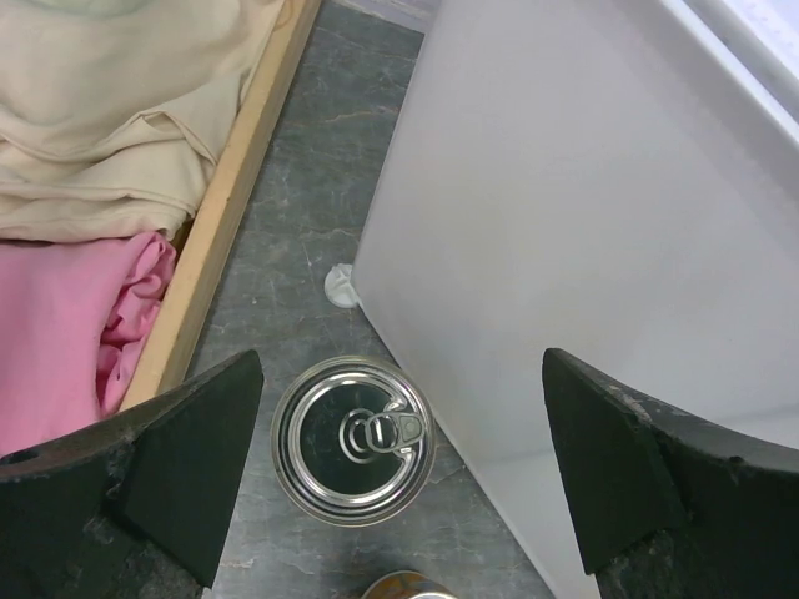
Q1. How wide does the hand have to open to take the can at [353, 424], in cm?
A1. 8.3 cm

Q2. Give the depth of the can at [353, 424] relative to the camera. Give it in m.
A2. 0.255 m

